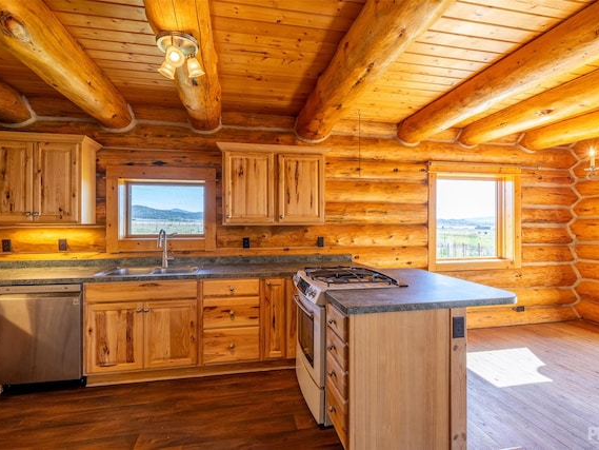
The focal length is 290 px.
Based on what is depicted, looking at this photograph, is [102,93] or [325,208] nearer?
[102,93]

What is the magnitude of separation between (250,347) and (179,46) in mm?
2393

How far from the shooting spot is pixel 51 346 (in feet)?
7.79

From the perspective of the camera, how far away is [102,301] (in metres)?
2.45

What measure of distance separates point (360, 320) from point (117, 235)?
8.89 ft

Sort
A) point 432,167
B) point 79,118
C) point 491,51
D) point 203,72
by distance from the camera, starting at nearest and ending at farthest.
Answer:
point 203,72 < point 491,51 < point 79,118 < point 432,167

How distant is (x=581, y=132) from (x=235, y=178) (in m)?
3.88

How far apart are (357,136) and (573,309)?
395 cm

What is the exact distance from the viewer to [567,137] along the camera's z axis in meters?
3.44

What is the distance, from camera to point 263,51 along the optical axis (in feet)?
7.17

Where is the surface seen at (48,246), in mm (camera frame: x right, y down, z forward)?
(-2532, 212, 2908)

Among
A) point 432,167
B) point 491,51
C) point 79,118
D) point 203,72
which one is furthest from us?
point 432,167

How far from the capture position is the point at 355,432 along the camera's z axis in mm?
1551

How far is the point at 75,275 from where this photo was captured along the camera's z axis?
2.46m

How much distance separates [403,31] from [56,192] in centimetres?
308

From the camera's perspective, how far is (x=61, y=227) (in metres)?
2.93

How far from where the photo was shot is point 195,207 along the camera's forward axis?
3.28 meters

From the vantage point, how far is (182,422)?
2.03 metres

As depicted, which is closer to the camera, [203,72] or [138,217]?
[203,72]

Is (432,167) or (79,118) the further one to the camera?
(432,167)

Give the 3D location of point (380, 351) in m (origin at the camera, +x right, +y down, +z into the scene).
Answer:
(0.44, 0.69, 1.58)

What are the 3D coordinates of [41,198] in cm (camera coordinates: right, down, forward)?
(-235, -24, 262)

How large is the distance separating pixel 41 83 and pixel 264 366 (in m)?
3.36
